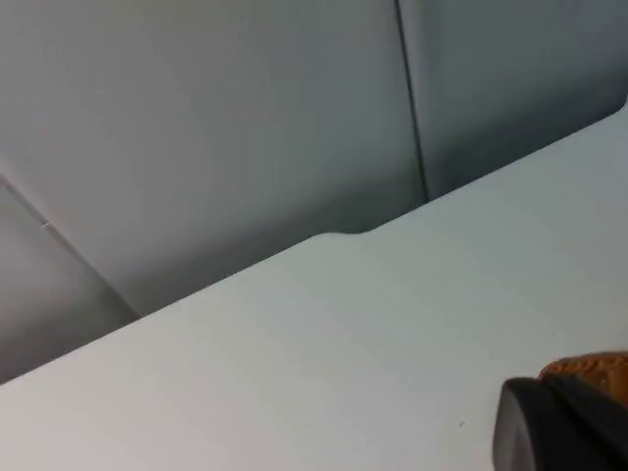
The distance from the camera to pixel (341, 33) is 58.7 centimetres.
Measured from the camera, the grey partition wall located at (197, 129) is 60.0 centimetres away.
Pixel (517, 236) appears at a camera distance of 63.9 centimetres.
The range from the camera to pixel (567, 277) is 59.4 centimetres.
Measured in 3D, the distance from the grey partition wall located at (197, 129) to pixel (107, 381) is 28.9 centimetres.
Judging by eye, pixel (312, 166) is 68.6 centimetres from the camera.
